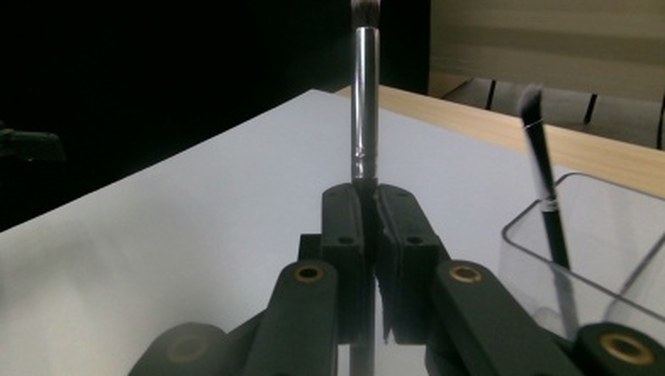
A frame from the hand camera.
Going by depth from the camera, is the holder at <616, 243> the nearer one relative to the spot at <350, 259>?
no

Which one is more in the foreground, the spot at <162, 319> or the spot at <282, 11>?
spot at <162, 319>

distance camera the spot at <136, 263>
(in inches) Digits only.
13.3

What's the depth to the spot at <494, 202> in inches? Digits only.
12.3

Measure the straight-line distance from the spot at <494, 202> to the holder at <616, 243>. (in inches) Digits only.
5.6

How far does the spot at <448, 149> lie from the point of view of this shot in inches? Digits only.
15.3

